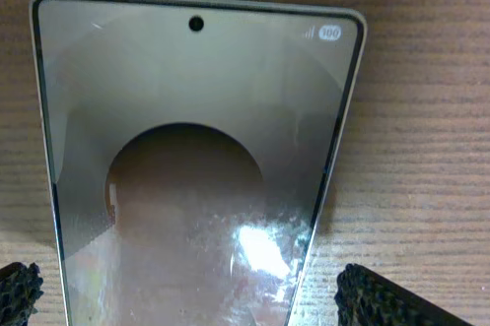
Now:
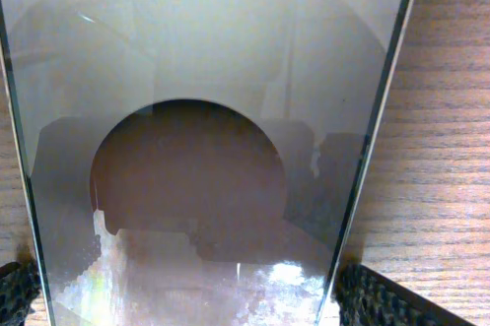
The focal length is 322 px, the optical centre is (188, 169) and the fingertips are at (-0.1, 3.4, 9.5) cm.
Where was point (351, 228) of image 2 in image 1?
[318, 228]
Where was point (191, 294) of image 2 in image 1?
[186, 282]
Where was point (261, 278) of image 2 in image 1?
[244, 268]
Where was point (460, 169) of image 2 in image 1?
[410, 181]
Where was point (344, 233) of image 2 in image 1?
[312, 232]
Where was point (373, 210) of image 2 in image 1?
[338, 213]
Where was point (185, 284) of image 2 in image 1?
[181, 273]
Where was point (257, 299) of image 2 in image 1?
[241, 286]
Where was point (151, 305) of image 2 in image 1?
[152, 290]
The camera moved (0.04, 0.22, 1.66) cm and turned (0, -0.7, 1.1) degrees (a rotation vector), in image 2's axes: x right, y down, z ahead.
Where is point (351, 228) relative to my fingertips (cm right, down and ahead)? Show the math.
Match in image 1: (318, 228)
Lens distortion: small
Corrected for the turn = (318, 228) rotated by (0, 0.7, -1.1) degrees = (324, 226)
Parallax in x = 324 − 351 = -27 px
Pixels from centre = 324 − 188 = 136 px
Depth = (focal length × move right − pixels from centre × move ahead) / parallax = (322 × 0.04 − 136 × 1.66) / (-27) = (12.88 − 225.76) / (-27) = -212.88 / (-27) = 7.9 cm
Right of the camera = (x − centre x) × depth / focal length = (351 − 188) × 7.9 / 322 = 4.0 cm
Down from the camera = (y − centre y) × depth / focal length = (228 − 169) × 7.9 / 322 = 1.4 cm
From the fingertips = (right, down, depth) − fingertips = (4.0, 1.4, 7.9) − (-0.1, 3.4, 9.5) = (4.1, -2.0, -1.6) cm
Between the fingers? no
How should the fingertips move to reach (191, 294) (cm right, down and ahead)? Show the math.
Match in image 1: (186, 282)
Lens distortion: small, but the shift is too small to rely on once the turn is undone
Estimated depth ≈ 8.7 cm
Right of the camera = (x − centre x) × depth / focal length = (191 − 188) × 8.7 / 322 = 0.1 cm
Down from the camera = (y − centre y) × depth / focal length = (294 − 169) × 8.7 / 322 = 3.4 cm
From the fingertips = (right, down, depth) − fingertips = (0.1, 3.4, 8.7) − (-0.1, 3.4, 9.5) = (0.2, 0.0, -0.8) cm
Between the fingers? yes
